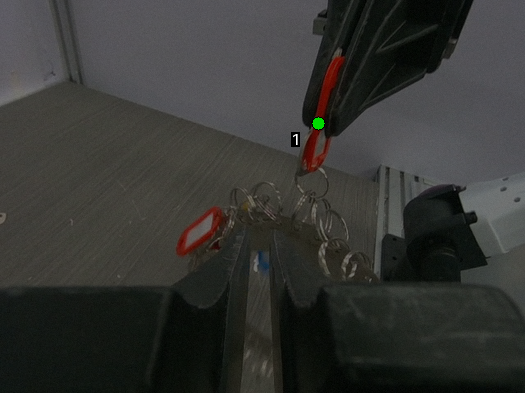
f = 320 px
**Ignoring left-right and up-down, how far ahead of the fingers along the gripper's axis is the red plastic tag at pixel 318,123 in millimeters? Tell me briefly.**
23 millimeters more.

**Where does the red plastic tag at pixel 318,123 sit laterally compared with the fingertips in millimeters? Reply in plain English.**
Roughly 25 millimeters to the right for the red plastic tag at pixel 318,123.

